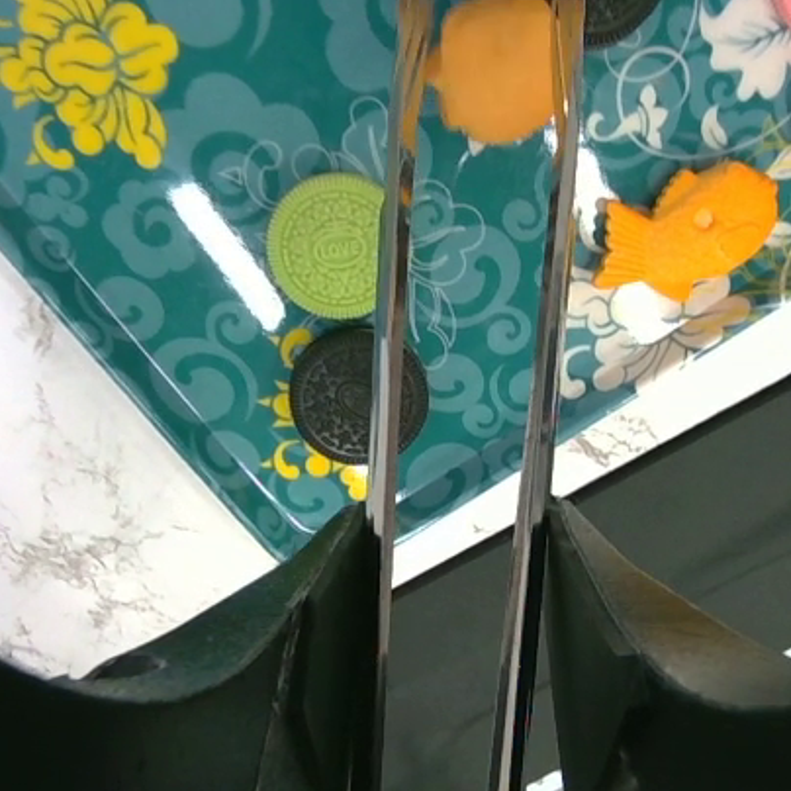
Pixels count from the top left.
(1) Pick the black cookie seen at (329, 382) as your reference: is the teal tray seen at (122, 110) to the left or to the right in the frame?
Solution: left
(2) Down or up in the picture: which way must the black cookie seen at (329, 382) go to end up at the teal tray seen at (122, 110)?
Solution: up
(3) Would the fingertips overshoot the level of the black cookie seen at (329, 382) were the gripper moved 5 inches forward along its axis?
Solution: yes
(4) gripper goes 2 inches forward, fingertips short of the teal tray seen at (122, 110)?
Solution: yes
